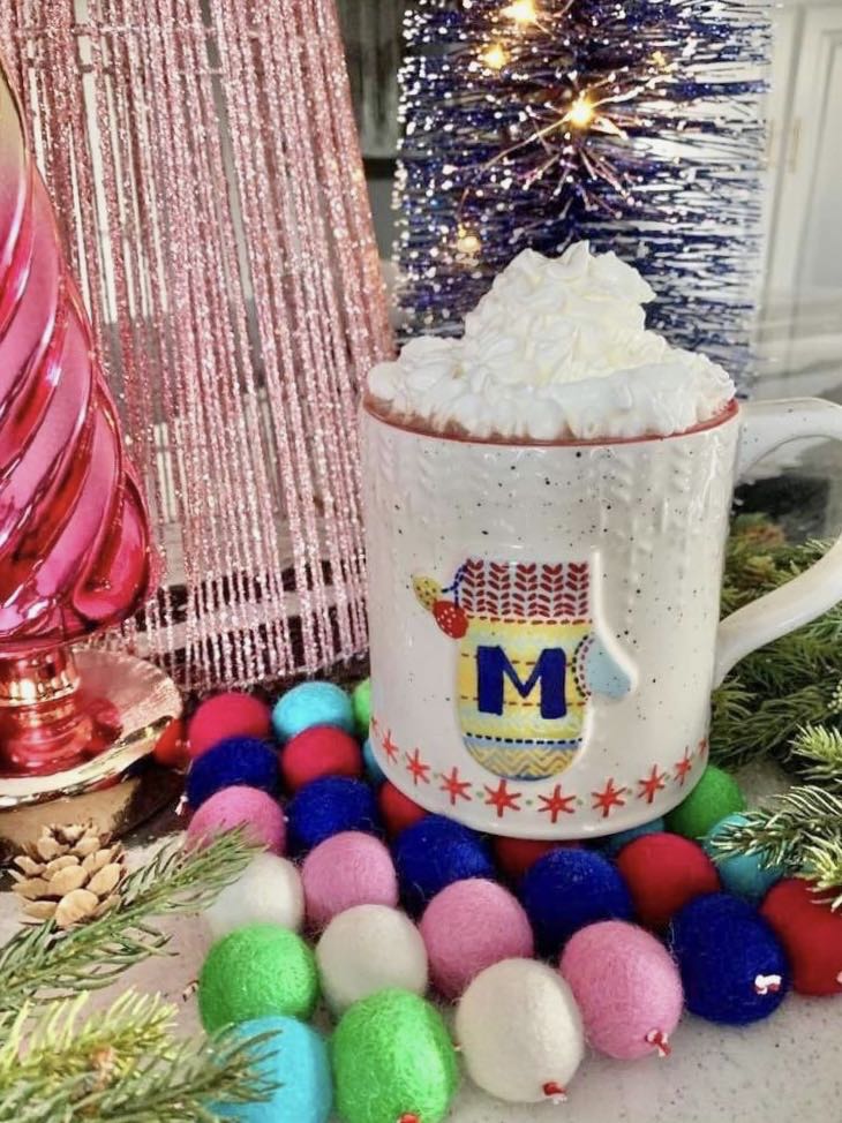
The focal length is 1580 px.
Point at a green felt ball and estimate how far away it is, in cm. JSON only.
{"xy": [257, 977], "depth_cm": 30.0}
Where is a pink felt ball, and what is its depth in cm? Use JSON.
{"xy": [623, 988], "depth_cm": 29.7}
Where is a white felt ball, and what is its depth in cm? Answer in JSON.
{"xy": [520, 1031], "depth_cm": 28.9}
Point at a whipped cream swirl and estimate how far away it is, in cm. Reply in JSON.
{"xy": [555, 360], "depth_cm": 32.4}
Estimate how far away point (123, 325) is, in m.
0.415
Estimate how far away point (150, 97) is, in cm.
39.7
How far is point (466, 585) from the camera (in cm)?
32.8
